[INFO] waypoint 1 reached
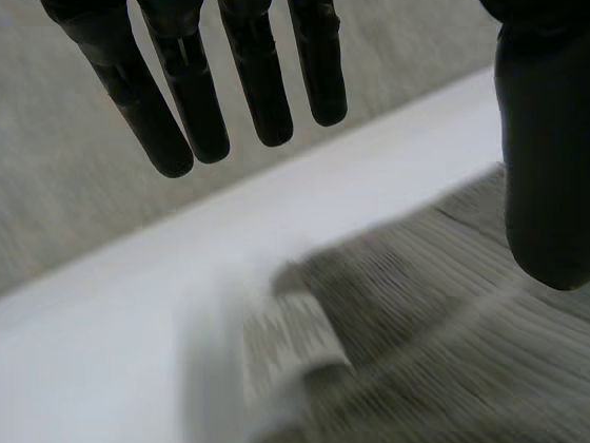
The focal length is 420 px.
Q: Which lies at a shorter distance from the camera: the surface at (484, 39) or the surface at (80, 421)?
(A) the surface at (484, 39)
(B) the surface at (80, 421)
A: B
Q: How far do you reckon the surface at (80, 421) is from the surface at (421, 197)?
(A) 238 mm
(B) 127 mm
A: A
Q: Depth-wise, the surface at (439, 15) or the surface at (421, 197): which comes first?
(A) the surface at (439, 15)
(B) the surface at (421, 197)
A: B
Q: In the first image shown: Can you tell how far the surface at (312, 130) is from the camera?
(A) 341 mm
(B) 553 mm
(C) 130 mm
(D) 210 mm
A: B
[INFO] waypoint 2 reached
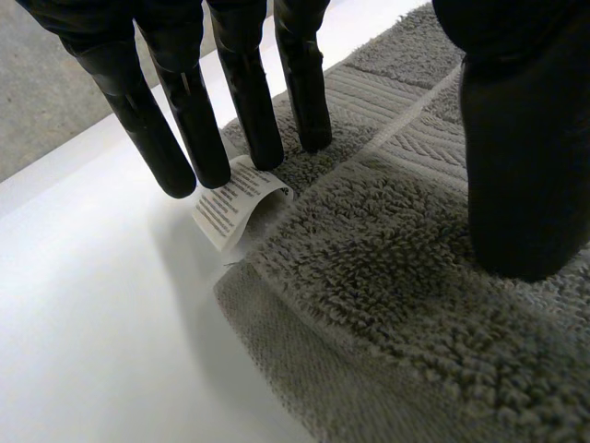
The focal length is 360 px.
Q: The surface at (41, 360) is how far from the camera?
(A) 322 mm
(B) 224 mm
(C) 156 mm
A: C
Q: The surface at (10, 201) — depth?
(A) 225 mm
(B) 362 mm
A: B
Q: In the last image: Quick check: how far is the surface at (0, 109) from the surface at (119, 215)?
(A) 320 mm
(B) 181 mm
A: A
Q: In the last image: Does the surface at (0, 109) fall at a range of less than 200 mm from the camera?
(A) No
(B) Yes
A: A
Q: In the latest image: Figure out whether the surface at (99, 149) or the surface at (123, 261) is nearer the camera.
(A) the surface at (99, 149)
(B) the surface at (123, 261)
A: B
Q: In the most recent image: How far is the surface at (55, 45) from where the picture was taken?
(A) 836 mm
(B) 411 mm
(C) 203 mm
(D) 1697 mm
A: B
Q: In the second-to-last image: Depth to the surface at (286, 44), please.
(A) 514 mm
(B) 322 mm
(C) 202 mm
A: A
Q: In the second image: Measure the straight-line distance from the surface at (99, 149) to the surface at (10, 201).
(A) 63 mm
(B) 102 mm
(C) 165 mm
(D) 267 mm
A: B
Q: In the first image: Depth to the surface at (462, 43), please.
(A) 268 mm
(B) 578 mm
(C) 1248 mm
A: B
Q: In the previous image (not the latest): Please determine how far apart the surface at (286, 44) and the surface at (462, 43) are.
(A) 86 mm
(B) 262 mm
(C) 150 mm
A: B
